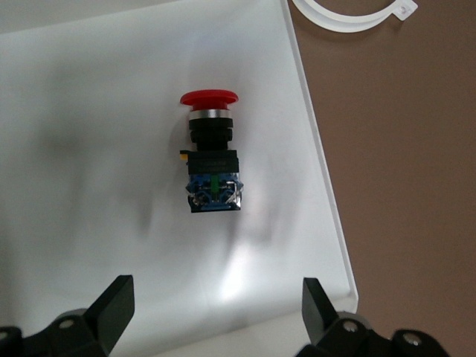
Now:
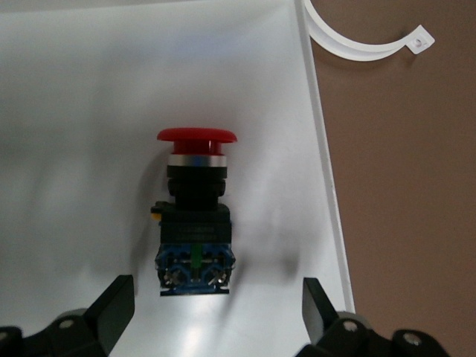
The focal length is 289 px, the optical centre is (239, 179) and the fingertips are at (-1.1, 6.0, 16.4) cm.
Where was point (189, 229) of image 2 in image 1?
[208, 163]
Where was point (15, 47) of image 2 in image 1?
[67, 49]
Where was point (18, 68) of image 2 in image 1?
[71, 63]
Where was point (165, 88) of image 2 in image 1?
[181, 66]
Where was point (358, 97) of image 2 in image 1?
[350, 65]
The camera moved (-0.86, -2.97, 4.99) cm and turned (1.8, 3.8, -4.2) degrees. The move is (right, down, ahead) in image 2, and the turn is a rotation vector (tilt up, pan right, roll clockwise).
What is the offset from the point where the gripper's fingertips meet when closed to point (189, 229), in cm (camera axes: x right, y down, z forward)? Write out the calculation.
Match in image 1: (208, 163)
Lens distortion: small
Without the rotation = (208, 163) rotated by (-1.8, -3.8, 4.2) degrees = (189, 169)
Shift in y = 169 - 229 = -60 px
Pixels from centre = 169 - 179 = -10 px
Depth = (focal length * move down - pixels from centre * move ahead) / shift = (289 * (-2.97) - (-10) * 4.99) / (-60) = (-858.33 - (-49.9)) / (-60) = -808.43 / (-60) = 13.5 cm
Right of the camera = (x - centre x) * depth / focal length = (189 - 239) * 13.5 / 289 = -2.3 cm
Down from the camera = (y - centre y) * depth / focal length = (229 - 179) * 13.5 / 289 = 2.3 cm
From the fingertips = (right, down, depth) - fingertips = (-2.3, 2.3, 13.5) - (-1.1, 6.0, 16.4) = (-1.2, -3.7, -2.9) cm
Between the fingers? no
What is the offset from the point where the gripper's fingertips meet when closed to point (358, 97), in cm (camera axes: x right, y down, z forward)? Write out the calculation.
Match in image 1: (350, 65)
Lens distortion: small
Without the rotation = (350, 65) rotated by (-1.8, -3.8, 4.2) degrees = (335, 85)
Shift in x = 335 - 358 = -23 px
Pixels from centre = 335 - 239 = 96 px
Depth = (focal length * move right - pixels from centre * move ahead) / shift = (289 * (-0.86) - 96 * 4.99) / (-23) = (-248.54 - 479.04) / (-23) = -727.58 / (-23) = 31.6 cm
Right of the camera = (x - centre x) * depth / focal length = (358 - 239) * 31.6 / 289 = 13.0 cm
Down from the camera = (y - centre y) * depth / focal length = (97 - 179) * 31.6 / 289 = -9.0 cm
From the fingertips = (right, down, depth) - fingertips = (13.0, -9.0, 31.6) - (-1.1, 6.0, 16.4) = (14.1, -15.0, 15.2) cm
Between the fingers? no
